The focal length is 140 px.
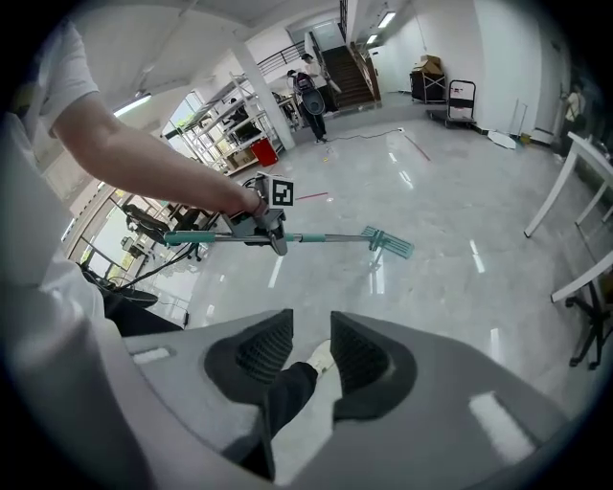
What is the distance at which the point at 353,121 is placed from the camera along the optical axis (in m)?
2.169

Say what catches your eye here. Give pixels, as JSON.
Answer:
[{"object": "person", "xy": [321, 76]}]

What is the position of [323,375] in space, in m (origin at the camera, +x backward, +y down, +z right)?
(-0.551, 0.637, 0.065)

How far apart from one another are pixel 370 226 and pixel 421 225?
13.76 inches

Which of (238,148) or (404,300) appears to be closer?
(404,300)

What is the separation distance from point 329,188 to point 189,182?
1.330 meters

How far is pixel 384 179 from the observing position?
1.171m

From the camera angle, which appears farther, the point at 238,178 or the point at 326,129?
the point at 238,178

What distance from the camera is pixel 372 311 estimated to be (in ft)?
2.171

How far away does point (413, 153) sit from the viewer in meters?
1.254

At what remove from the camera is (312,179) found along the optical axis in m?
1.590

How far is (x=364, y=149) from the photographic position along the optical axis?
63.94 inches

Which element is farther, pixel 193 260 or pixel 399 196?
pixel 193 260

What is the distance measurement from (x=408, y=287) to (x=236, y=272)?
4.169ft

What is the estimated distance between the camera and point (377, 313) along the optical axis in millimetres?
646

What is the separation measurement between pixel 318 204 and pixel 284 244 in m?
1.002

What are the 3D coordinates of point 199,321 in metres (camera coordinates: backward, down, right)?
(-0.996, 0.680, -0.965)

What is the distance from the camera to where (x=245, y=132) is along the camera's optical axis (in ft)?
9.080
